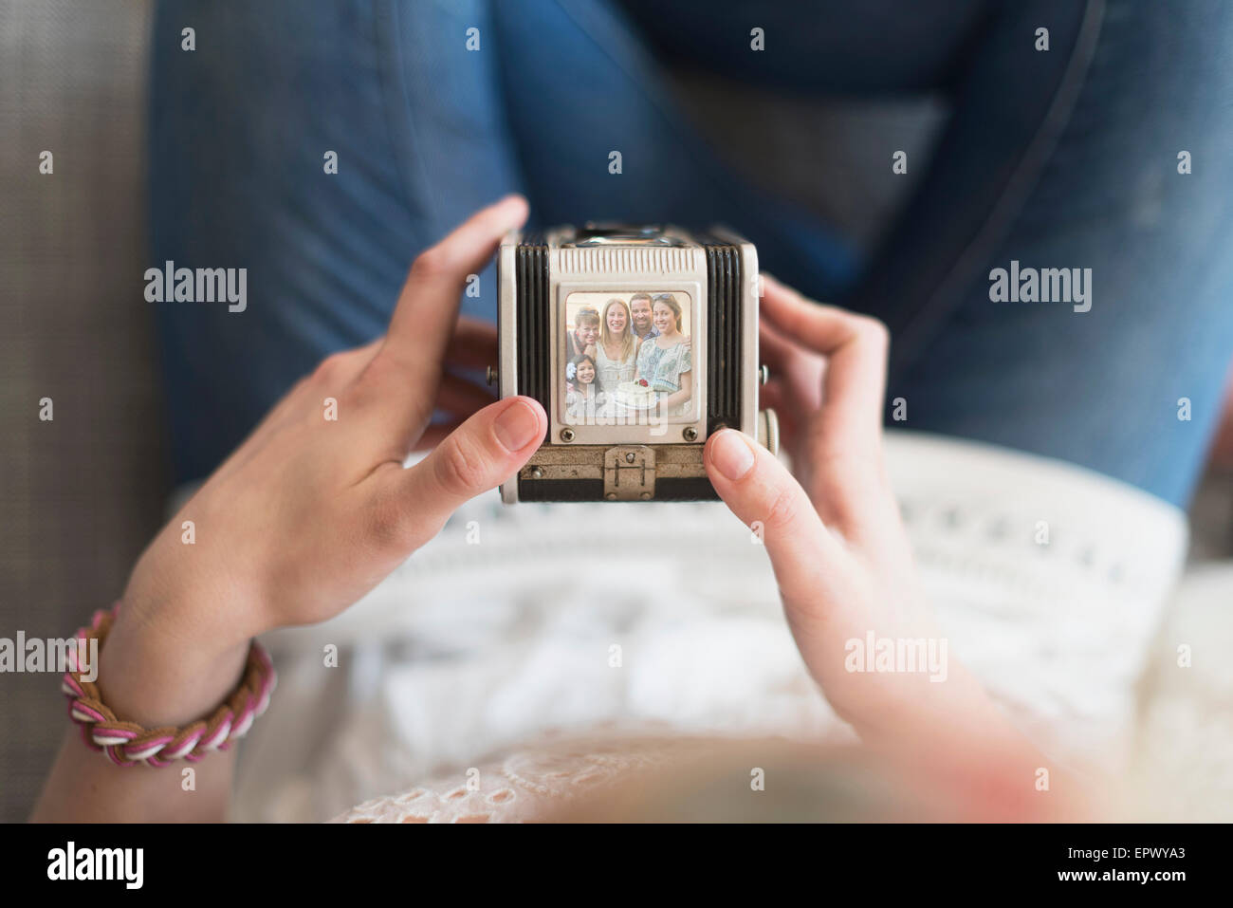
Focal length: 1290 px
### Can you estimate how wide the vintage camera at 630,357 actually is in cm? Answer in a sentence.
The true width of the vintage camera at 630,357 is 8.4 cm.

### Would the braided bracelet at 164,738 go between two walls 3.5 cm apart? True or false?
False

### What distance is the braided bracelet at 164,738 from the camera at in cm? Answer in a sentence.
The braided bracelet at 164,738 lies at roughly 47.1 cm from the camera.

